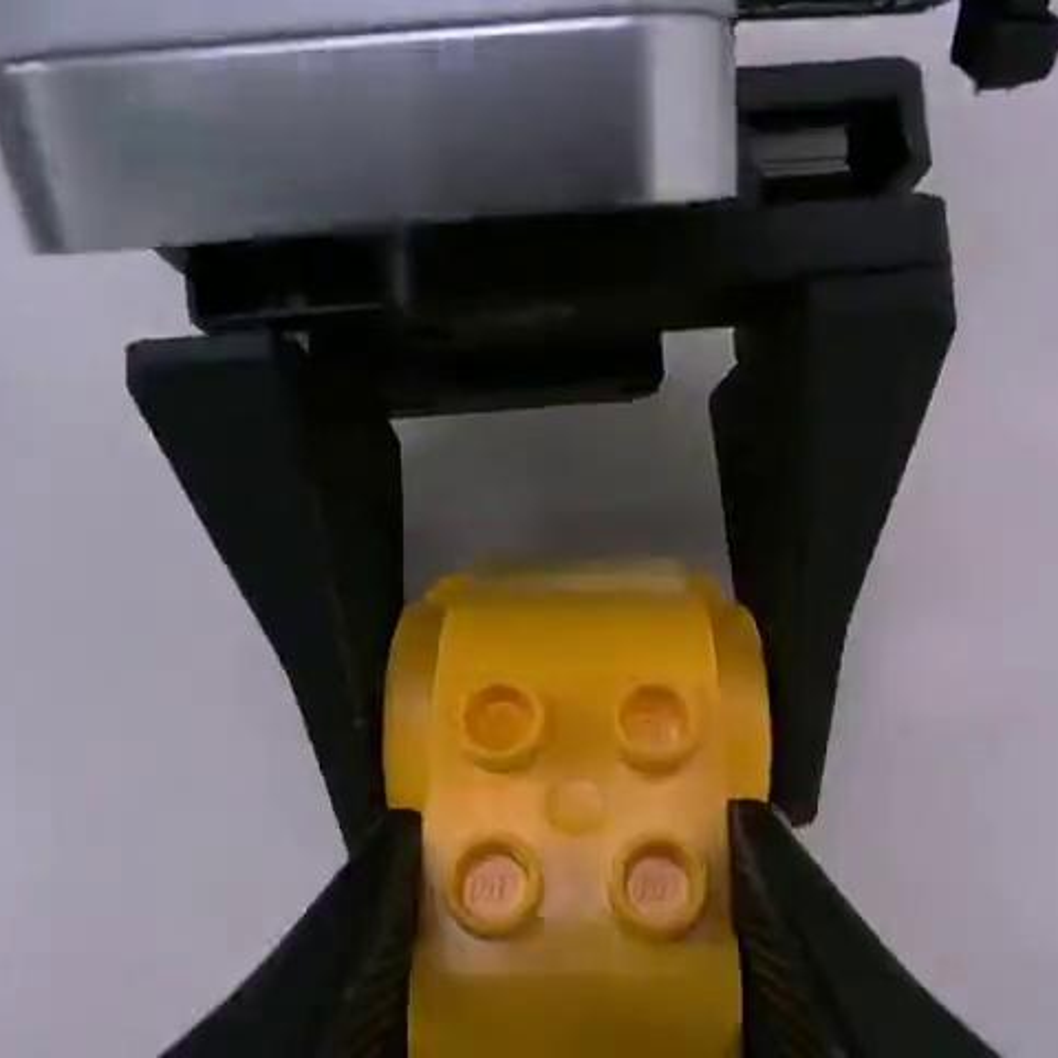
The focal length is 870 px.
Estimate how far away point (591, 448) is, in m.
0.177
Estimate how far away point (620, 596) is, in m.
0.104
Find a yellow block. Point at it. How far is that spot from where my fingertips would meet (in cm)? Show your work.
Where the fingertips would meet: pixel (588, 856), depth ≈ 9.5 cm
Yellow block: pixel (576, 726), depth ≈ 9.2 cm
Ahead = object depth - fingertip depth = 9.2 - 9.5 = -0.3 cm
Right of the fingertips ≈ -0.1 cm
Down from the fingertips ≈ -1.5 cm
Distance = √(ahead² + right² + down²) = √((-0.3)² + (-0.1)² + (-1.5)²) = 1.5 cm
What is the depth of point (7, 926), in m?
0.133
